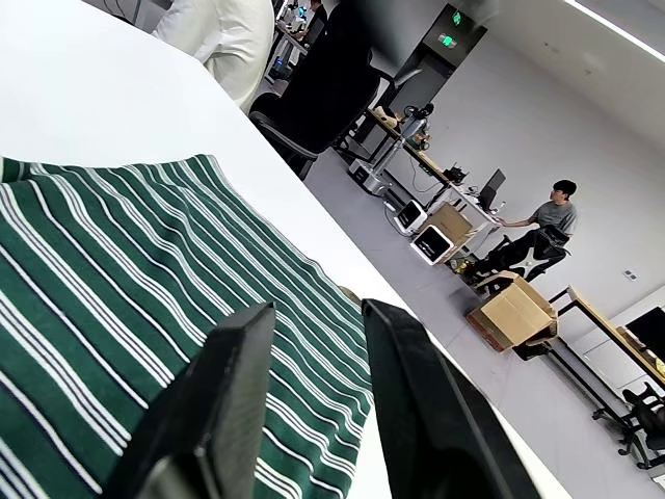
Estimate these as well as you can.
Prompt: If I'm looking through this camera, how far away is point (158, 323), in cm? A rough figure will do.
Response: approximately 22 cm

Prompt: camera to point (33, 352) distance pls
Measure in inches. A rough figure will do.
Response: approximately 6 in

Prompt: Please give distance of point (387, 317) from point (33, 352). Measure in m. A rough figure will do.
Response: approximately 0.19 m

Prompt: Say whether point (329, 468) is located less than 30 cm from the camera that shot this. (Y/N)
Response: Y

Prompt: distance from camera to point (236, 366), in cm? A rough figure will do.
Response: approximately 7 cm

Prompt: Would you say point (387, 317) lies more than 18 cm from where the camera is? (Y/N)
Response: N

